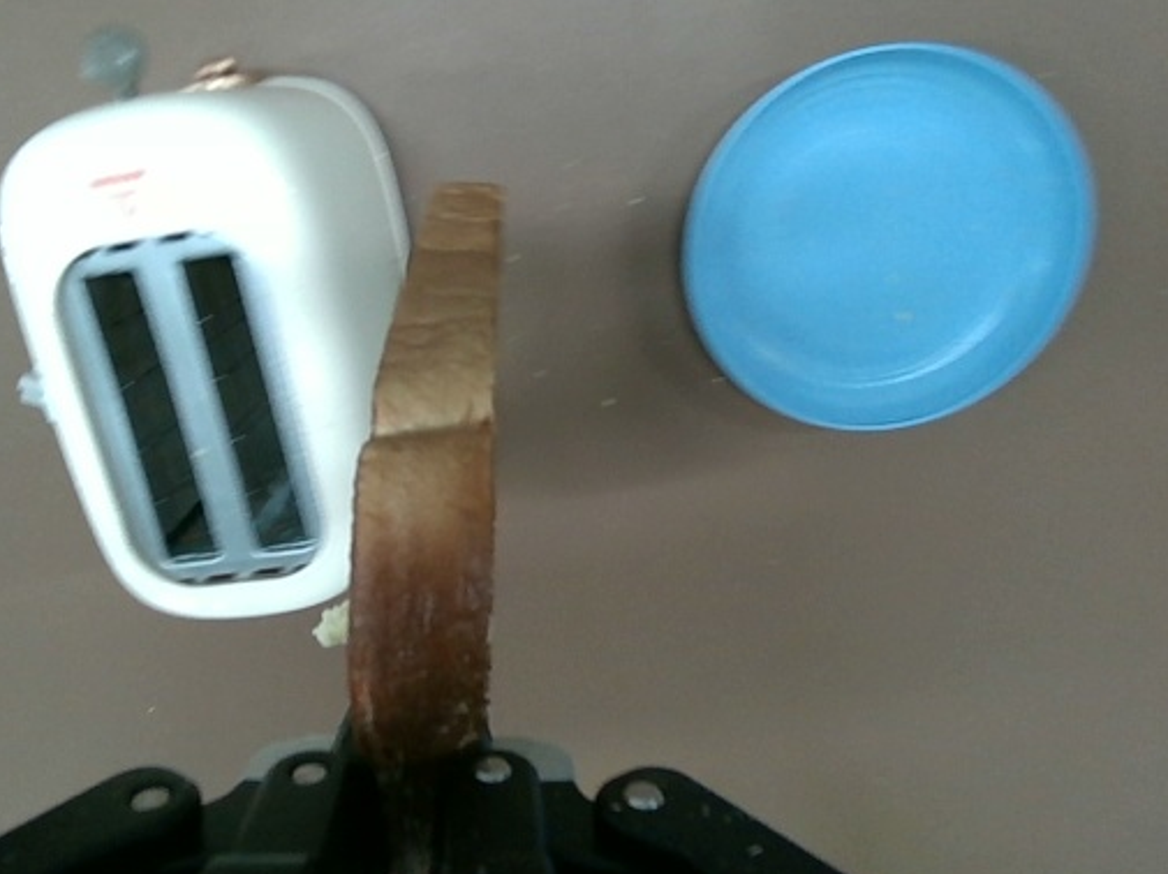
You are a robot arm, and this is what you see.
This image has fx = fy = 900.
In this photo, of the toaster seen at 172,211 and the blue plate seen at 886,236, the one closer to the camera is the toaster.
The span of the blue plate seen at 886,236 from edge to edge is 20.4 centimetres.
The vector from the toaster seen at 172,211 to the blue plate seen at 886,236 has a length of 35.6 centimetres.
